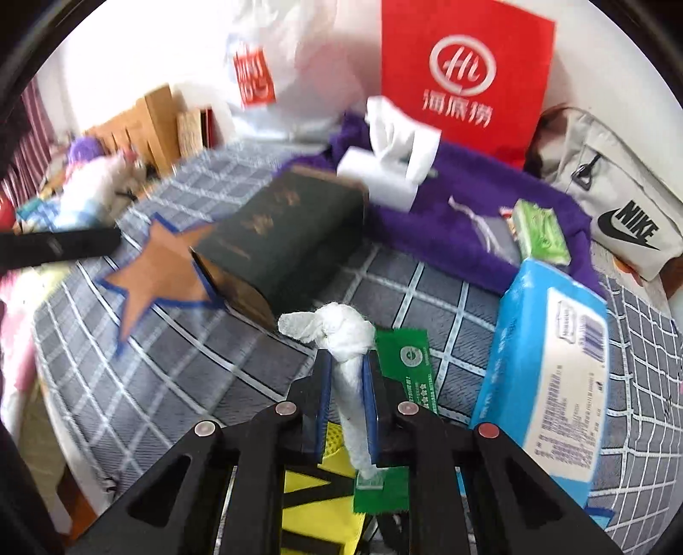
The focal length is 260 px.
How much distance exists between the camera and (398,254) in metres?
0.228

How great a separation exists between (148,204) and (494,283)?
439 millimetres

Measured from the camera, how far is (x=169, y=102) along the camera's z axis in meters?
0.529

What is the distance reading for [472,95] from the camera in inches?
9.49

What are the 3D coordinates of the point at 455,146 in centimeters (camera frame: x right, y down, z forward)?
(15.1, -20.0, 30.4)

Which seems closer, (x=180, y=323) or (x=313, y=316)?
(x=313, y=316)

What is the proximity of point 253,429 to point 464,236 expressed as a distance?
0.789 ft

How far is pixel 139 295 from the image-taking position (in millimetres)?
204

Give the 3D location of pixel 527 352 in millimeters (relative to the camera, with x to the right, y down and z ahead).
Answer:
(98, 34, 115)

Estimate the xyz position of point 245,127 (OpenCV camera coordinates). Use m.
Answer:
(-0.181, -0.292, 0.378)

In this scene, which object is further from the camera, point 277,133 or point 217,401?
point 277,133

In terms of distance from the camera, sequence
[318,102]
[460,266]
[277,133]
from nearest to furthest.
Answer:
[460,266] < [318,102] < [277,133]

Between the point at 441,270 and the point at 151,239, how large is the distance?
1.056 ft

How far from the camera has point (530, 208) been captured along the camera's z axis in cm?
21.7

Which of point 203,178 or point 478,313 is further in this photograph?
point 203,178

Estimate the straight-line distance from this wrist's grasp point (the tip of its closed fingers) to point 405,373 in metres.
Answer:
0.056

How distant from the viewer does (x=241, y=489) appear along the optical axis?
4.4cm

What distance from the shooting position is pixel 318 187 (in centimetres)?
18.7

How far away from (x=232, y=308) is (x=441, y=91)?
0.360 meters

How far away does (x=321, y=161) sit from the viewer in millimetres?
266

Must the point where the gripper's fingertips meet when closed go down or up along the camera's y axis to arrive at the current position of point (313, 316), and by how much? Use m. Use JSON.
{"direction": "up", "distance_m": 0.024}

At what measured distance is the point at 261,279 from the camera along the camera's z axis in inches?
5.48

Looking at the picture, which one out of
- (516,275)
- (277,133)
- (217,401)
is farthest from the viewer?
(277,133)

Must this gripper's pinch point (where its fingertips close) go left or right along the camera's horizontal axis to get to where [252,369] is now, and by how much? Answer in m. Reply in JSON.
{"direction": "left", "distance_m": 0.066}

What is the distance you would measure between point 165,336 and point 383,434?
197 millimetres

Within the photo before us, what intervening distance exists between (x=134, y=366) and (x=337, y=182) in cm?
23.0

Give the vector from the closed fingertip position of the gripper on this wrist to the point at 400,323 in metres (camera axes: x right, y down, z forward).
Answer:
(0.039, -0.012, 0.062)
